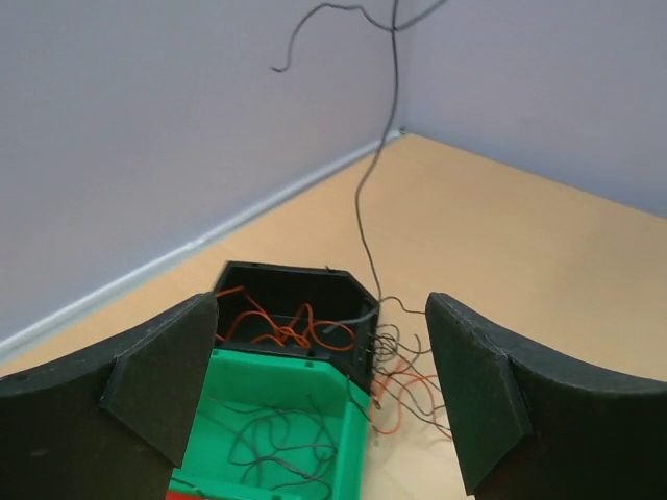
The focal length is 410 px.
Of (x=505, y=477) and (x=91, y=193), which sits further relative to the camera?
(x=91, y=193)

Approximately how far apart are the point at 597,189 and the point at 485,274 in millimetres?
342

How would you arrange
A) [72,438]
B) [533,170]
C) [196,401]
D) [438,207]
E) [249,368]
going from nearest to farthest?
[72,438] < [196,401] < [249,368] < [438,207] < [533,170]

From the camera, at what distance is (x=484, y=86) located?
76.7 cm

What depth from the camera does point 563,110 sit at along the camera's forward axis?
695 mm

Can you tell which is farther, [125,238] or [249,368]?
[125,238]

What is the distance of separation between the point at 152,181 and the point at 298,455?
38.4cm

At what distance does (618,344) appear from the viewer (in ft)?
1.512

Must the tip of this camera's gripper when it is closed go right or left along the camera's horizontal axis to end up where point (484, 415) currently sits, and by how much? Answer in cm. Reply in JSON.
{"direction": "right", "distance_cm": 4.1}

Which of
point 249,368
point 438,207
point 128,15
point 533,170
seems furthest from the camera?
point 533,170

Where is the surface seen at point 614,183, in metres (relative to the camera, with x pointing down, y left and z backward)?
(-0.124, -0.479, -0.695)

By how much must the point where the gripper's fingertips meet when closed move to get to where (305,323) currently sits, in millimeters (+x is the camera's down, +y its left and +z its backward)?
(64, 31, -336)

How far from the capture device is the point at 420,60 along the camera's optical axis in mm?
830

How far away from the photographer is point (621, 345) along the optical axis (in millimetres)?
459

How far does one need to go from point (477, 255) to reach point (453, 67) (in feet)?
1.386

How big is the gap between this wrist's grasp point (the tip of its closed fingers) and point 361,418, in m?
0.254

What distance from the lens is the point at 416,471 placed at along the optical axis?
362 mm

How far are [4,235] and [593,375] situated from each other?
1.786 ft

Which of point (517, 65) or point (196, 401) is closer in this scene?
point (196, 401)

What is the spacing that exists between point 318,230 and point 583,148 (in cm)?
48.5

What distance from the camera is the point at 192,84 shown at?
0.514 m

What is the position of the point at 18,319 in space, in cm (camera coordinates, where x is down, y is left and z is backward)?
(7.6, 38.1, -48.3)

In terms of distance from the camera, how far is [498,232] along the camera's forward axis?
620 mm

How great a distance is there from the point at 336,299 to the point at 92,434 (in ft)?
1.290

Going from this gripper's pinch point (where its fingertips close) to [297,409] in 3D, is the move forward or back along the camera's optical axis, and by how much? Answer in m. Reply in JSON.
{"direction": "forward", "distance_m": 0.252}

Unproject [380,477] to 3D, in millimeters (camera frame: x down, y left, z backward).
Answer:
(196, -39, -359)

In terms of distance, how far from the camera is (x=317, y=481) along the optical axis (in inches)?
13.86
